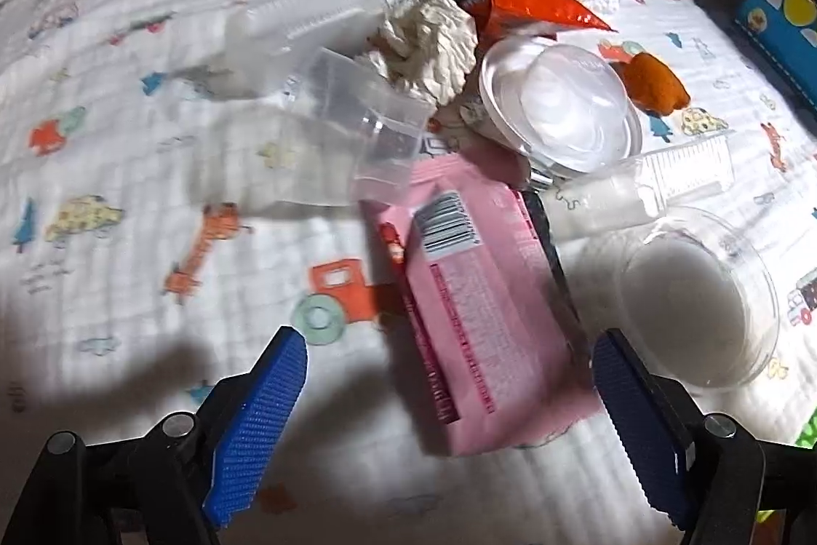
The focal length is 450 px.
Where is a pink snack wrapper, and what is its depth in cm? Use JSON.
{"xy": [501, 344], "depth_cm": 15.5}
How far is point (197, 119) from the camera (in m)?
0.202
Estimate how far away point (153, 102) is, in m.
0.203
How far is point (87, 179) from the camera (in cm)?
17.4
